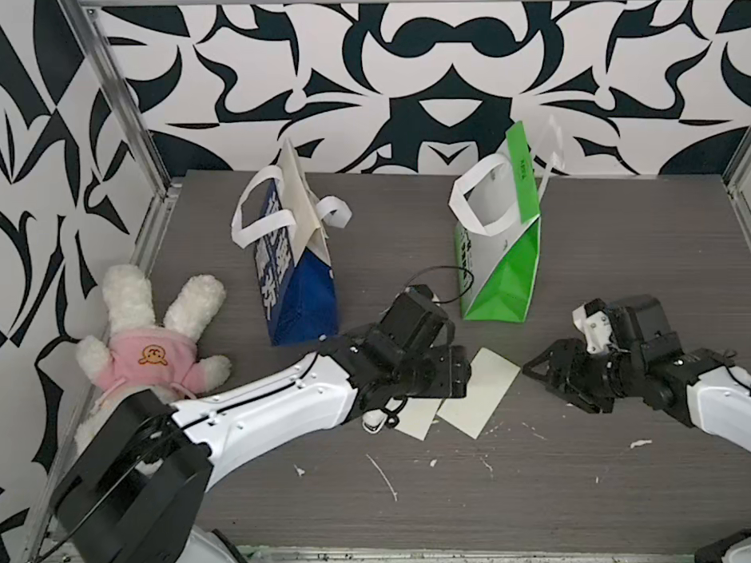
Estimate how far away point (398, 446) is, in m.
0.895
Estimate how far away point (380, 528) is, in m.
0.819
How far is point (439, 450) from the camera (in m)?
0.883
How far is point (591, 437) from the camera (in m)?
0.890
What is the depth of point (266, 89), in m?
1.114
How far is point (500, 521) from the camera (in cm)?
82.7
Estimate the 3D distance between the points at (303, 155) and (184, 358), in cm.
48.1
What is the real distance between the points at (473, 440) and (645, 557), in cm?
27.0
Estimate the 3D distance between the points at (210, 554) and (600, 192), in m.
0.949
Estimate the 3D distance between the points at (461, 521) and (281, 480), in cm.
26.0
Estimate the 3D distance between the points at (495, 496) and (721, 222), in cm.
70.2
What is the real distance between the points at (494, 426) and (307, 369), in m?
0.426
